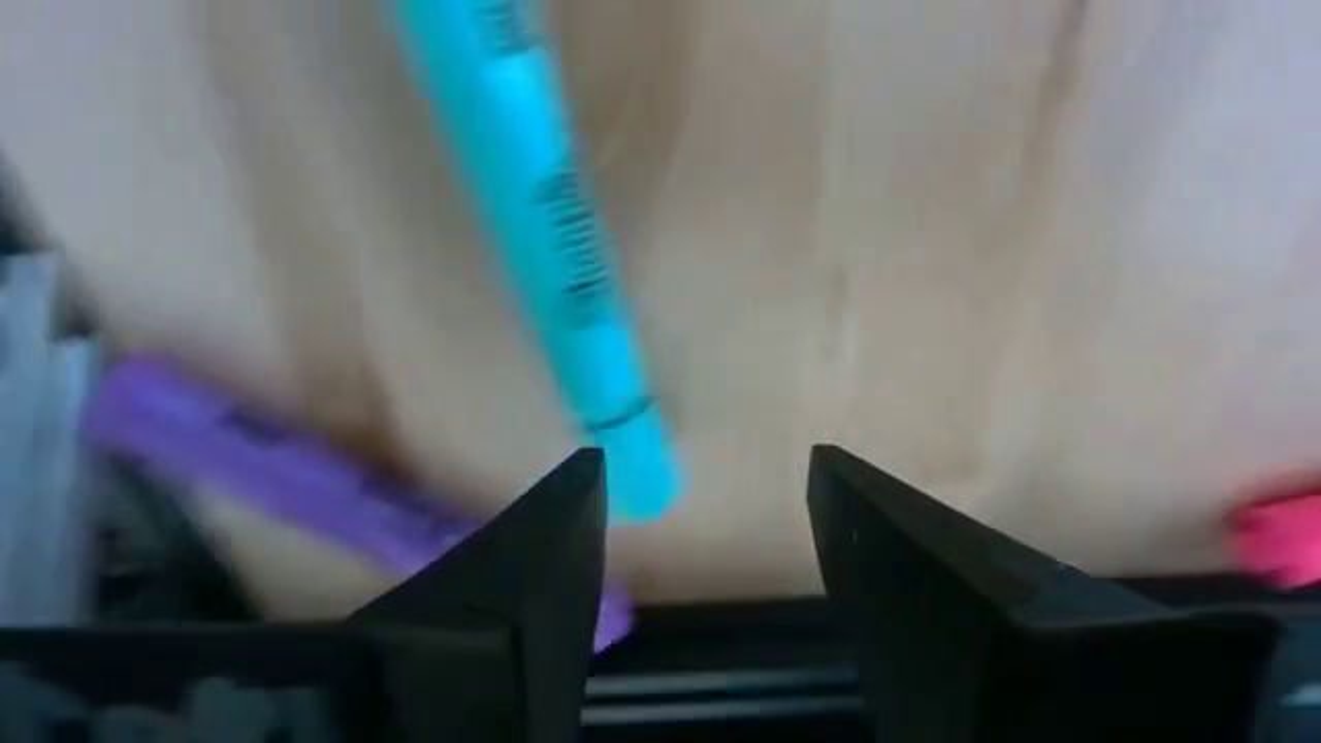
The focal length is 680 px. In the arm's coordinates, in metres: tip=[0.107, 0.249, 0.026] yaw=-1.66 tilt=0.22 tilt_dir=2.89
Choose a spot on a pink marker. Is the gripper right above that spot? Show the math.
Pink marker: pixel (1278, 537)
Spot straight below the gripper: (716, 380)
Gap right in the image ~ 0.129 m
Gap up in the image ~ -0.040 m
Image right, in the arm's axes = (cos(yaw), sin(yaw)) = (cos(-1.66), sin(-1.66)) = (-0.089, -0.996)
Image up, in the arm's axes = (-sin(yaw), cos(yaw)) = (0.996, -0.089)
Move = gap right * image right + gap up * image up = 0.129 * (-0.089, -0.996) + (-0.040) * (0.996, -0.089) = (-0.051, -0.125) m
Goal = tip + move = (0.107, 0.249) + (-0.051, -0.125) = (0.056, 0.124) m
Distance to move = sqrt((-0.051)**2 + (-0.125)**2) = 0.135 m
Lined up (within 0.02 m)? 0.135 >= 0.02, so no
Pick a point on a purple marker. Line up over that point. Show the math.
Purple marker: pixel (310, 486)
Spot straight below the gripper: (716, 380)
Gap right in the image ~ -0.083 m
Gap up in the image ~ -0.019 m
Image right, in the arm's axes = (cos(yaw), sin(yaw)) = (cos(-1.66), sin(-1.66)) = (-0.089, -0.996)
Image up, in the arm's axes = (-sin(yaw), cos(yaw)) = (0.996, -0.089)
Move = gap right * image right + gap up * image up = -0.083 * (-0.089, -0.996) + (-0.019) * (0.996, -0.089) = (-0.012, 0.084) m
Goal = tip + move = (0.107, 0.249) + (-0.012, 0.084) = (0.095, 0.333) m
Distance to move = sqrt((-0.012)**2 + 0.084**2) = 0.085 m
Lined up already (within 0.02 m)? 0.085 >= 0.02, so no
